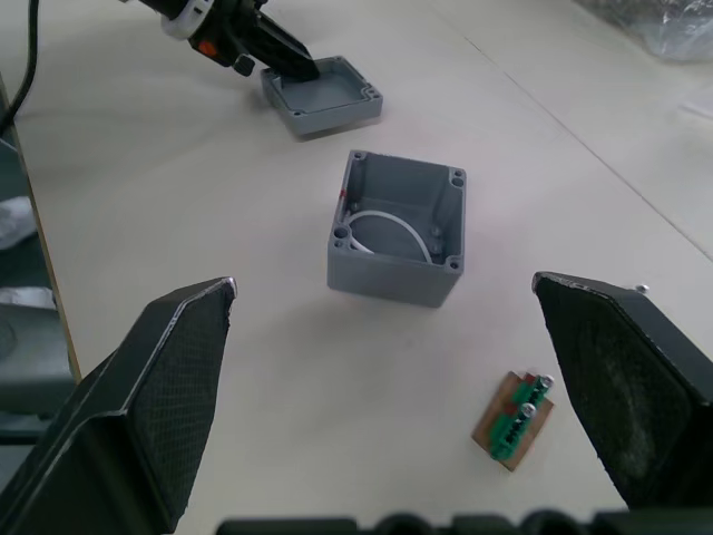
Does the gap between the lens and the spot at x=158, y=405 exceed 0.2 meters? Yes or no? Answer: no
In this picture, how far from the camera is the box at pixel x=394, y=230? Reply in plain English. Answer: Depth: 0.270 meters.
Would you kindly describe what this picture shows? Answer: A gripper's two black fingers are over a pale work surface holding an open container with a pale ring inside, a shallow lid-like piece touched by another black tool, and a small board with parts mounted on it.
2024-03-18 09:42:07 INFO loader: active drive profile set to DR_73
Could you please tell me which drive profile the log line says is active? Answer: DR_73
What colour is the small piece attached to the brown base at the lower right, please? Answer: It is mostly green.
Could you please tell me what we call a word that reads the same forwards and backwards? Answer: A palindrome.
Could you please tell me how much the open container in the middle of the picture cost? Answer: Sorry, the photo can't show its price.
